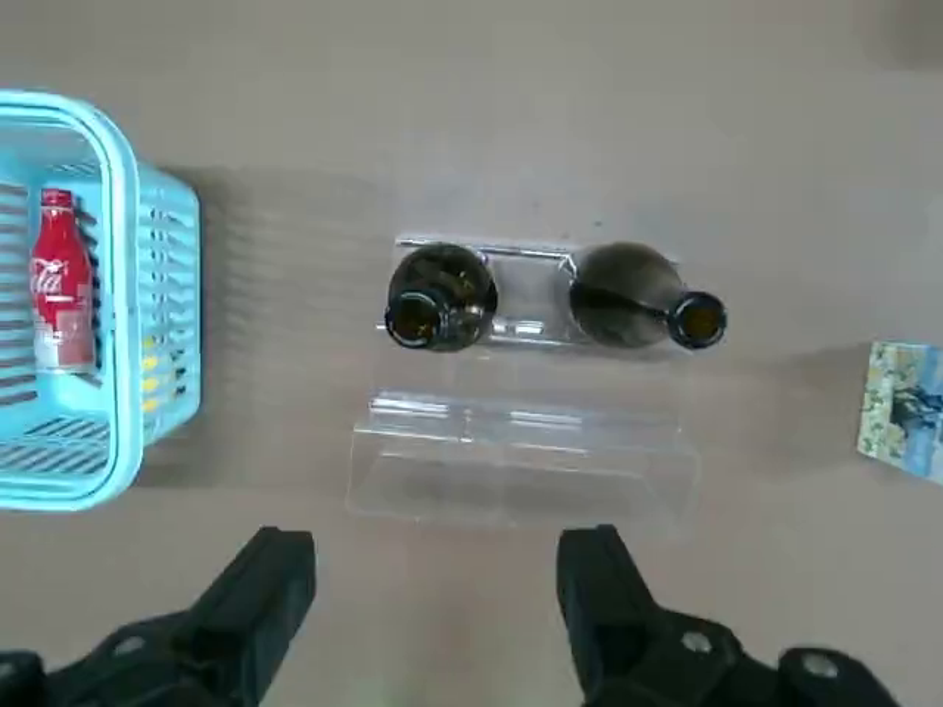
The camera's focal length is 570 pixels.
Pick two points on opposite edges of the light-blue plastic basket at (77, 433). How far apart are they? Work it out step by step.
Real span ~ 30.2 cm
Edge pixels: (100, 112), (100, 503)
Span in the image = 503 - 112 = 391 px
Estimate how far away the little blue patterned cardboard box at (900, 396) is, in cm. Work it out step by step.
Real span ~ 12.2 cm
Edge pixels: (900, 343), (900, 467)
Span in the image = 467 - 343 = 124 px
Depth = focal length * real span / span in the image = 570 * 12.2 / 124 = 56.1 cm
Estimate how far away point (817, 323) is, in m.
0.593
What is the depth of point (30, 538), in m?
0.653
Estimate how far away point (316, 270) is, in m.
0.600
